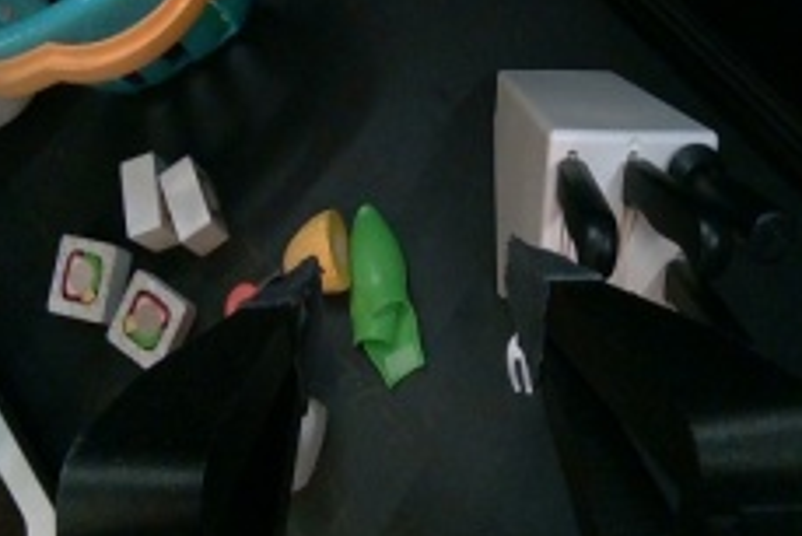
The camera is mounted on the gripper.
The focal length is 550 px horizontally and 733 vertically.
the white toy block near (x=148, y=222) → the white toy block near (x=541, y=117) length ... 234 mm
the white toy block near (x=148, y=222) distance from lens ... 336 mm
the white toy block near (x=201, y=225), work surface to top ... 38 mm
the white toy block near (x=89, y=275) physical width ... 43 mm
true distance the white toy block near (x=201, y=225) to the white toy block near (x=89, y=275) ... 82 mm
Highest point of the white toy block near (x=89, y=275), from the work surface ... 21 mm
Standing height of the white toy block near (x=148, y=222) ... 36 mm
